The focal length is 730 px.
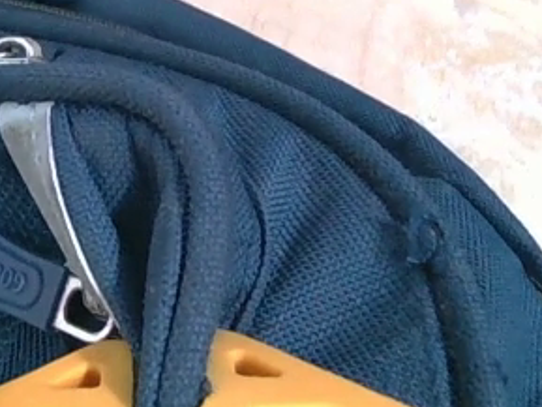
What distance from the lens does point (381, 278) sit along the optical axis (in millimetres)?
117

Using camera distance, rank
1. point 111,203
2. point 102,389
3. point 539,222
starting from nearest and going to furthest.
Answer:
point 102,389 → point 111,203 → point 539,222

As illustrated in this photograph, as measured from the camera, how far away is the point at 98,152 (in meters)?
0.101

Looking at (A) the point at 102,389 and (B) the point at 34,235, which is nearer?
(A) the point at 102,389

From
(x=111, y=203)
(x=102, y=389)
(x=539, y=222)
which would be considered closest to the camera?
(x=102, y=389)

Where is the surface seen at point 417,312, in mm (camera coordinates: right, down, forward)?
(21, 16, 115)

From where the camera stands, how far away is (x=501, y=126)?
288 millimetres

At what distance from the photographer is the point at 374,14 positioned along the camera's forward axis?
304 mm

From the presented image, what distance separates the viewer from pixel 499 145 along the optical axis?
28.5 cm

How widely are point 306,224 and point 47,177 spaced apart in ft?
0.137

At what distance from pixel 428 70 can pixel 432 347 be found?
200mm

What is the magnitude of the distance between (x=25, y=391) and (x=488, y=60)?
0.261 m

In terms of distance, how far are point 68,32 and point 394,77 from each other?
0.563 feet

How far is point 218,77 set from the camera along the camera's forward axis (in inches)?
5.29

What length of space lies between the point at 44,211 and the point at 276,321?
0.037 metres

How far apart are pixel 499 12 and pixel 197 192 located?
25.8 cm

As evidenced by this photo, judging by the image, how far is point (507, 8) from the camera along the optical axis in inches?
12.27

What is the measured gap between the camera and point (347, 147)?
12.7cm

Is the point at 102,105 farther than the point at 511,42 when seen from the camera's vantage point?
No

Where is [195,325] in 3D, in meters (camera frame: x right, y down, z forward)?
(-0.008, 0.013, 0.078)

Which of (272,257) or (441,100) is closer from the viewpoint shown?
(272,257)

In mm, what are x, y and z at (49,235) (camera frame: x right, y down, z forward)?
(-34, 5, 112)

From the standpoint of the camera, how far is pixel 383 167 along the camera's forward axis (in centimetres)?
12.5
